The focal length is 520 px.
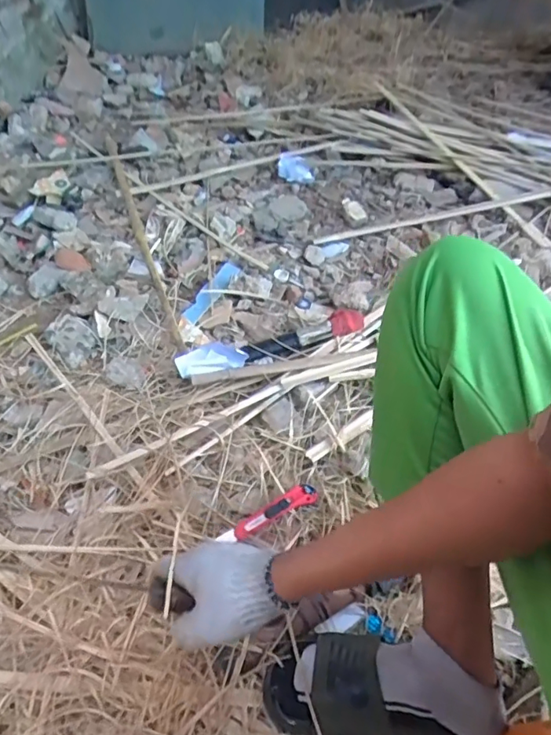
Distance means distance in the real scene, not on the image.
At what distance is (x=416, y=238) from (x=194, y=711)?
3.312 ft

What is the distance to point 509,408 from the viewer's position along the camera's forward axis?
462 millimetres

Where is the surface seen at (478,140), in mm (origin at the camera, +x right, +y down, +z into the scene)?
(559, -624, 1423)

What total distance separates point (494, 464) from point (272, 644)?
1.375 ft

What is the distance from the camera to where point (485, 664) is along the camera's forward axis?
0.557 m

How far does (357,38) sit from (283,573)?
2078 mm

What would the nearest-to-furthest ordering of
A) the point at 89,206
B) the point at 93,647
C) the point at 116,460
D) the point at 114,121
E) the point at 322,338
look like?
the point at 93,647
the point at 116,460
the point at 322,338
the point at 89,206
the point at 114,121

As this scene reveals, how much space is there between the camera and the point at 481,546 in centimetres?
40.9

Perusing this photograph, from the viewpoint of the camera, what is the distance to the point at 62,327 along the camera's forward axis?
3.457ft

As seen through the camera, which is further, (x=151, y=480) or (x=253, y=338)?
(x=253, y=338)

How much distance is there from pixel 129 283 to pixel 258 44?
146.1 cm

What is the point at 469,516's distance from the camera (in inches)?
15.55

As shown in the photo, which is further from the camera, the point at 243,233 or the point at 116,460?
the point at 243,233

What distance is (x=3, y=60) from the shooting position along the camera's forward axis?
1.719m

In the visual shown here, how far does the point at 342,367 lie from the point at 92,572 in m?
0.509

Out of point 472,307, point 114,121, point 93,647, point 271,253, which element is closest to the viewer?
point 472,307

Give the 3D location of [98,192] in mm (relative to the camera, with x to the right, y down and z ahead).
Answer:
(-474, -468, 1384)

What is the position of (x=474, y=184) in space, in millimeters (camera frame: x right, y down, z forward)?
(498, -457, 1294)

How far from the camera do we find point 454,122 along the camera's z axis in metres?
1.513

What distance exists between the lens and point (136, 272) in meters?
1.180

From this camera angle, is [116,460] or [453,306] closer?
[453,306]

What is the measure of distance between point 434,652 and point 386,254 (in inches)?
32.83

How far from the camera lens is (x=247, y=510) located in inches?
31.61
